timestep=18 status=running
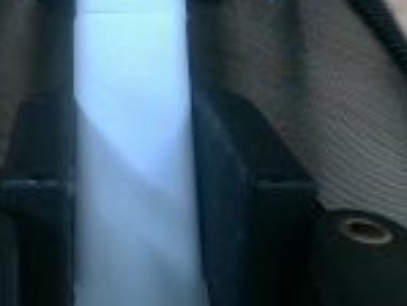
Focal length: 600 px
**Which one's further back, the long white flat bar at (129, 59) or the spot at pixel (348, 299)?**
the long white flat bar at (129, 59)

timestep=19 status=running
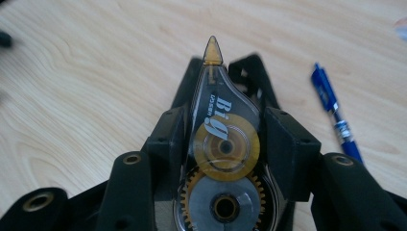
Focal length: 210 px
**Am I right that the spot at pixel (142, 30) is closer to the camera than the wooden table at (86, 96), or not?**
no

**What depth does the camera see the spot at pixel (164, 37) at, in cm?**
28.4 cm

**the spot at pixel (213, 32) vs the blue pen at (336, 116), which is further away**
the spot at pixel (213, 32)

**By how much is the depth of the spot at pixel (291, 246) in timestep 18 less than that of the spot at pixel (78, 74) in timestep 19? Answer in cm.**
19.1 cm

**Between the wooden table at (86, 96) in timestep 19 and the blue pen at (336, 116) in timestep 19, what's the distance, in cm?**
28.1 cm

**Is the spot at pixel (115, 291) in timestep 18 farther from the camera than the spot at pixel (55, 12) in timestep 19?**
no

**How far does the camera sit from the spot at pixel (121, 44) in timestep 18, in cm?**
10.1 cm

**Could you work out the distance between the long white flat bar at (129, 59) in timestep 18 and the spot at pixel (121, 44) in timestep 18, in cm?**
0.3 cm

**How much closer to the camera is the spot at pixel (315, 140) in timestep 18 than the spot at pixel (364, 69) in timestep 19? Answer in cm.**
6.9 cm

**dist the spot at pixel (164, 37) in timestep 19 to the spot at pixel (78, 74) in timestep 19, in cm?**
12.2 cm

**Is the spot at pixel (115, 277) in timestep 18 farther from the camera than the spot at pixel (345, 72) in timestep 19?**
no

